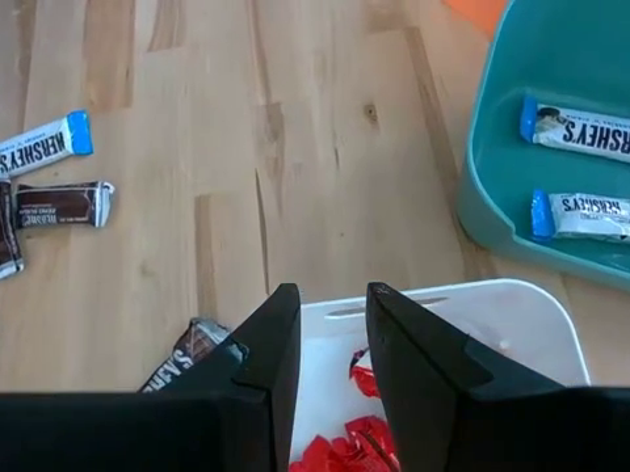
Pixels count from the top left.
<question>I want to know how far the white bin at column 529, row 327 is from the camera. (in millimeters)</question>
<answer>The distance from the camera to the white bin at column 529, row 327 comes out to 196 millimetres.</answer>
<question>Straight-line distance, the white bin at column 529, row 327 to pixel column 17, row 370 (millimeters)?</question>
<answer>A straight line from the white bin at column 529, row 327 to pixel column 17, row 370 would be 292 millimetres long.</answer>
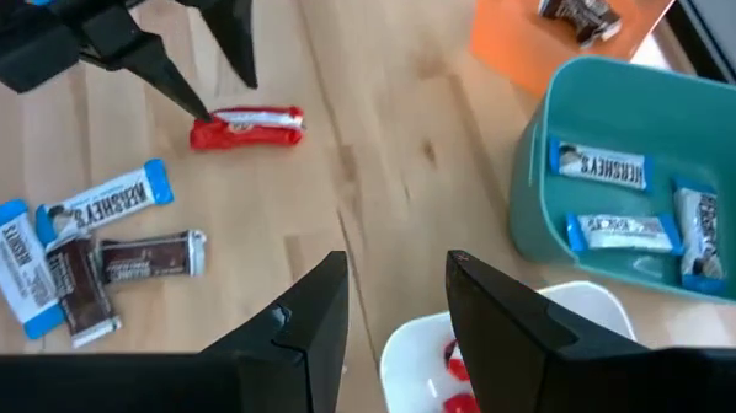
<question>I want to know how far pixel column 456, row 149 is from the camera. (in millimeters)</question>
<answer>The distance from the camera to pixel column 456, row 149 comes out to 328 millimetres.</answer>
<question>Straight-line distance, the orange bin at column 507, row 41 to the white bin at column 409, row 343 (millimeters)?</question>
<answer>A straight line from the orange bin at column 507, row 41 to the white bin at column 409, row 343 would be 247 millimetres long.</answer>
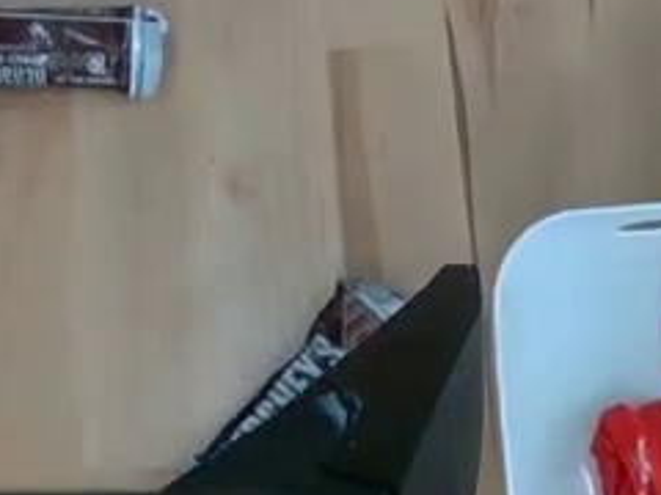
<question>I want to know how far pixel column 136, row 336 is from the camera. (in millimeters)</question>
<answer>The distance from the camera to pixel column 136, row 336 comes out to 312 millimetres.</answer>
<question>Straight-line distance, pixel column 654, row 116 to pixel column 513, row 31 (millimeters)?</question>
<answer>A straight line from pixel column 654, row 116 to pixel column 513, row 31 would be 61 millimetres long.</answer>
